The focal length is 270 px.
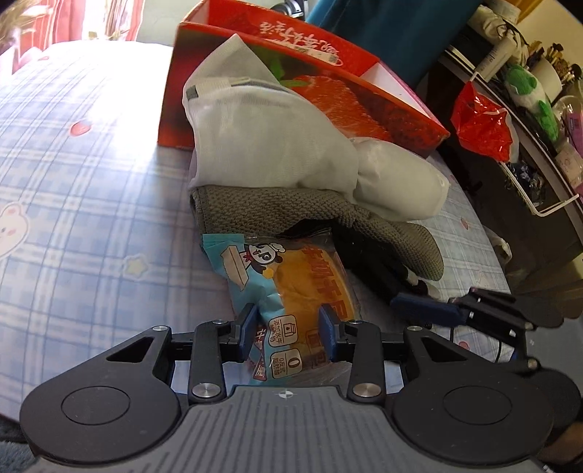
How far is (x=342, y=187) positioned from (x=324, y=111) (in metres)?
0.08

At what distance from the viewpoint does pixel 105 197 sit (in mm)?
189

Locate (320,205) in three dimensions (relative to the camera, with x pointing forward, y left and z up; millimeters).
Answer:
(212, -26, 32)

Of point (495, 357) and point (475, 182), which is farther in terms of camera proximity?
point (475, 182)

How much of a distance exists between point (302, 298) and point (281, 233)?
0.06 meters

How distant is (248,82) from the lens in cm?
16.9

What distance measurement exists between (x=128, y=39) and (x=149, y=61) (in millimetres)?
588

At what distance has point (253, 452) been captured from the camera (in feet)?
0.13

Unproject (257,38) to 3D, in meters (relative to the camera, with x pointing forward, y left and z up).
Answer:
(0.166, 0.022, 0.161)

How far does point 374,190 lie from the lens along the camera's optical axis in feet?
0.78

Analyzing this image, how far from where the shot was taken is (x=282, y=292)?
15.7 centimetres

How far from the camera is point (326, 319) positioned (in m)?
0.13

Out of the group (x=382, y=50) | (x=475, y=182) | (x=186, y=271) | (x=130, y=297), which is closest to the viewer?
(x=130, y=297)

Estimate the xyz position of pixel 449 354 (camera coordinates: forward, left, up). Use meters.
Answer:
(0.075, -0.055, -0.037)

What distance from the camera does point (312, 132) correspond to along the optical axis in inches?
7.41

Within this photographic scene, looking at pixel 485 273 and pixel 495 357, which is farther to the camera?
pixel 485 273

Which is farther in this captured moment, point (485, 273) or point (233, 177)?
point (485, 273)

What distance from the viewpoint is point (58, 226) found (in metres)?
0.16

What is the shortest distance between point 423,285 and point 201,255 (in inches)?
8.34

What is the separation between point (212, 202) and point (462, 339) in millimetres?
319

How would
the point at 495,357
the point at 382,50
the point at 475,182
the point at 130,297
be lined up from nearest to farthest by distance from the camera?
the point at 130,297 < the point at 495,357 < the point at 382,50 < the point at 475,182

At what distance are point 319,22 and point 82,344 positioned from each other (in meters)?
0.62

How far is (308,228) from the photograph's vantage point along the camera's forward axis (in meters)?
0.22
